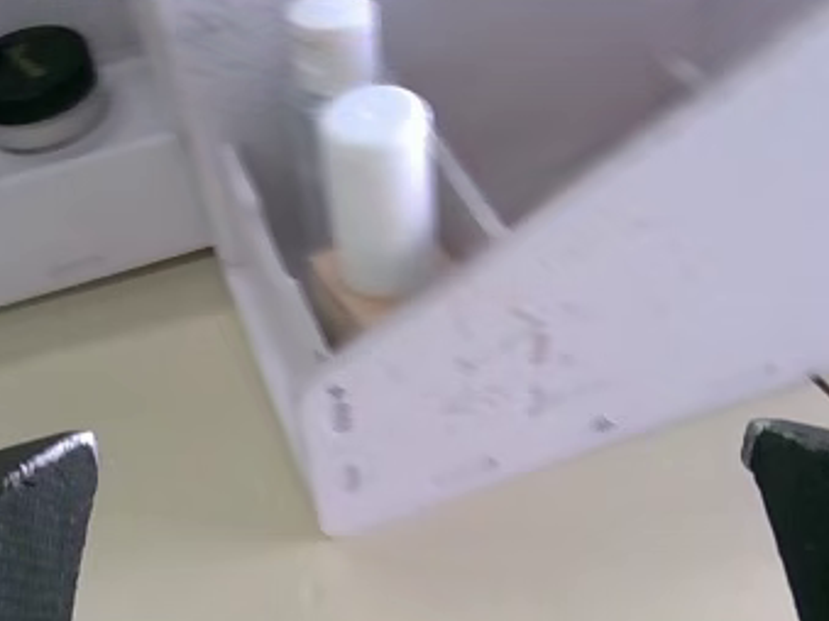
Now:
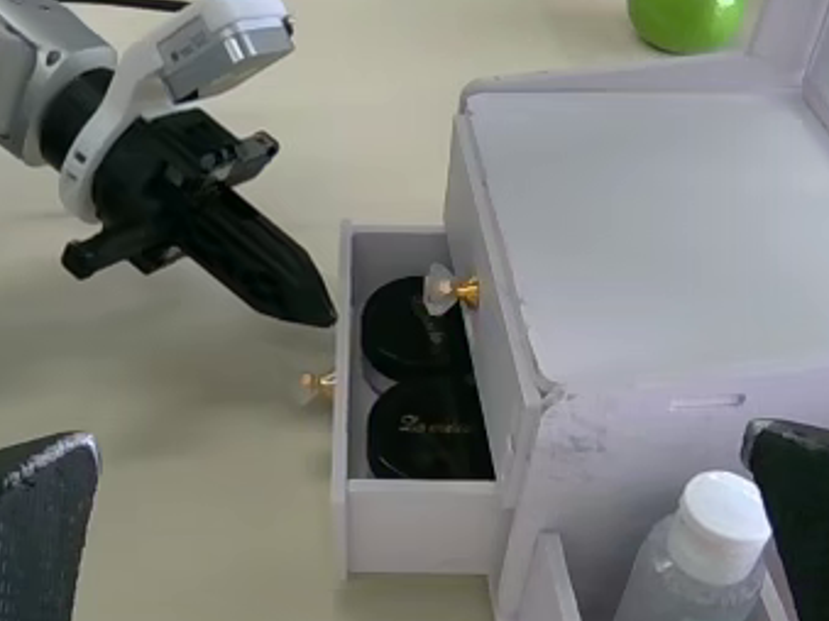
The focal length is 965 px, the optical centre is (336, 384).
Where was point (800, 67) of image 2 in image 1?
out of view
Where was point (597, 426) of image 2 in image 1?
out of view
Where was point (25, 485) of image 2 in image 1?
on the gripper
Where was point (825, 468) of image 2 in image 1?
on the gripper
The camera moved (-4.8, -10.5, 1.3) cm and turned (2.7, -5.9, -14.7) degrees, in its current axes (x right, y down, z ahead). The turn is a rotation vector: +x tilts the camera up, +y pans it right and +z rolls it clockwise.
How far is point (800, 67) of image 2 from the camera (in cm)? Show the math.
Match in image 1: out of view, so can't triangulate
Depth by eye ≈ 34.4 cm
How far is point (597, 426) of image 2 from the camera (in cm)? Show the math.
Match in image 1: out of view, so can't triangulate
Depth by eye ≈ 24.3 cm
